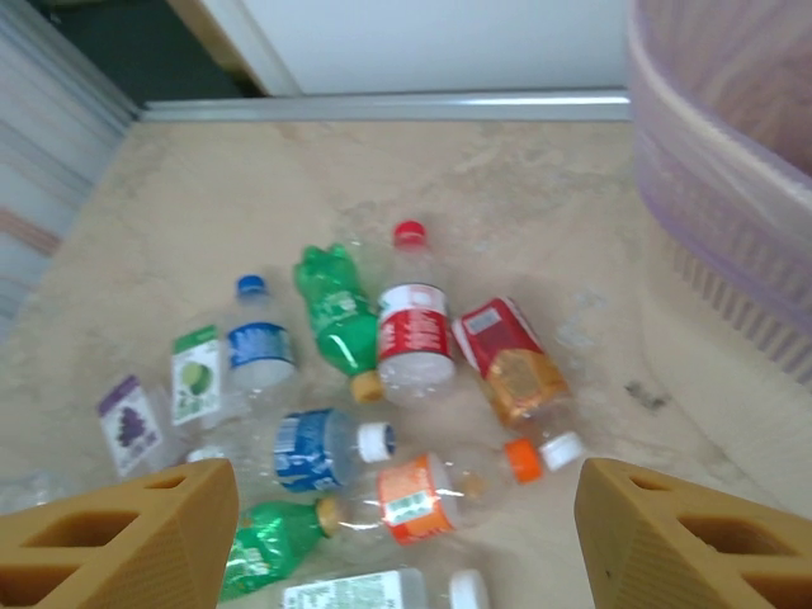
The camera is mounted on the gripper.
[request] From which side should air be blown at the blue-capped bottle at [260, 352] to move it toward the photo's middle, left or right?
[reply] Left.
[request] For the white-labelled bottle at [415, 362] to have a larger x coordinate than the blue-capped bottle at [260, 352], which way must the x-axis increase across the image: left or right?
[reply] Right.
